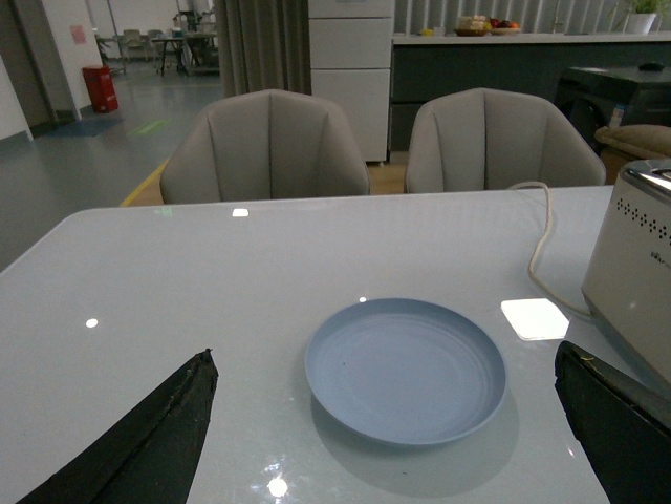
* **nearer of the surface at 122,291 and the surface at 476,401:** the surface at 476,401
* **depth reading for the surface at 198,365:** 9.1 centimetres
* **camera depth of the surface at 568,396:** 9.5 centimetres
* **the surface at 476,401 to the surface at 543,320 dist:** 16.9 centimetres
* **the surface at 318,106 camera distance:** 98.2 centimetres
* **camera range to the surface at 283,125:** 98.2 centimetres
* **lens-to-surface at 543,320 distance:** 50.6 centimetres
